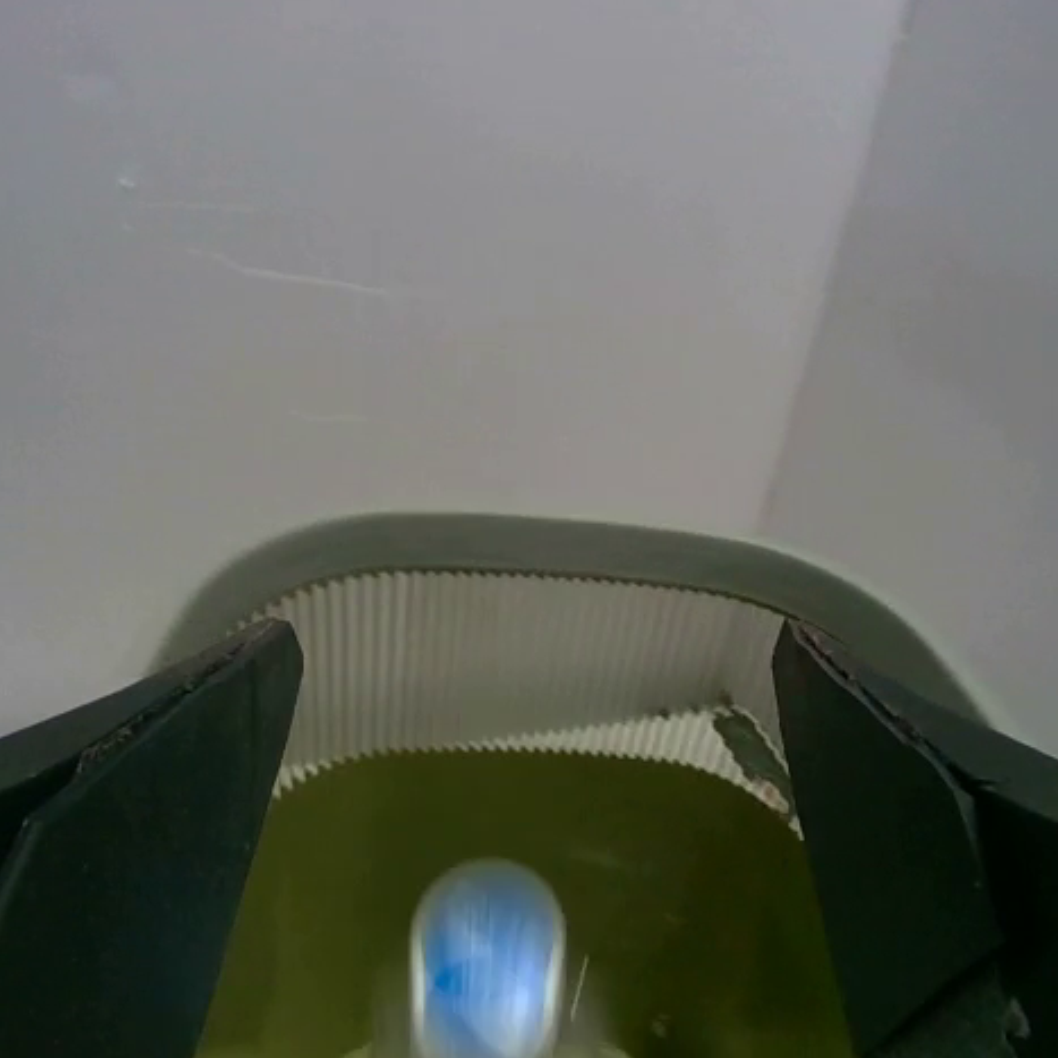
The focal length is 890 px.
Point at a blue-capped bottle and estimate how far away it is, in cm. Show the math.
Position in the image: (488, 939)
Edge pixels: (411, 968), (562, 968)
Size in the image = 562 − 411 = 151 px
True size ≈ 6.8 cm
Depth = focal length × true size ÷ size in the image = 890 × 6.8 ÷ 151 = 40.1 cm
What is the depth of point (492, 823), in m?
0.373
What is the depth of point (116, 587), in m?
0.525
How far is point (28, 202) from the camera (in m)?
0.411
